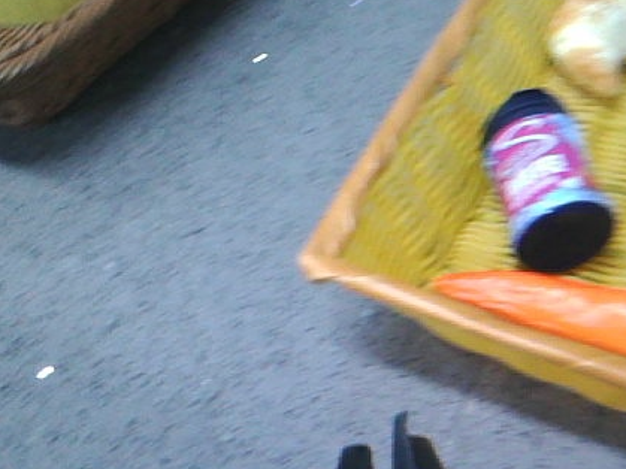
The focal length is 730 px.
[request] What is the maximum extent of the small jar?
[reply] It measures roughly 0.090 metres.
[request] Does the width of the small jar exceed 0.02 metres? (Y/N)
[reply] Y
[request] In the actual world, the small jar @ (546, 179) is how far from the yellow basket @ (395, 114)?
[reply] I'd say 0.075 metres.
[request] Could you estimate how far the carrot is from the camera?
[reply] That's 0.298 metres.
